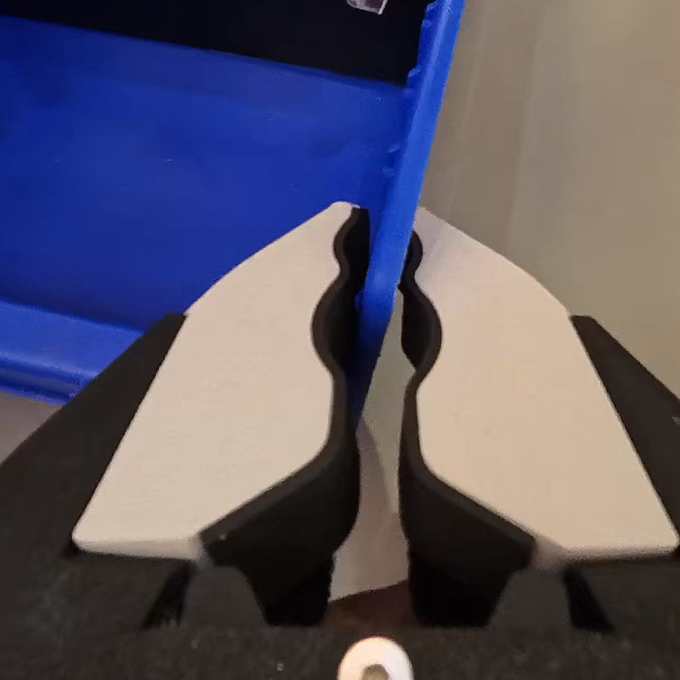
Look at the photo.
farther from lens, the surface at (x=358, y=596) or the surface at (x=22, y=41): The surface at (x=22, y=41)
farther from lens, the surface at (x=597, y=263) or the surface at (x=108, y=602): The surface at (x=597, y=263)
depth to the surface at (x=250, y=100): 23.0cm
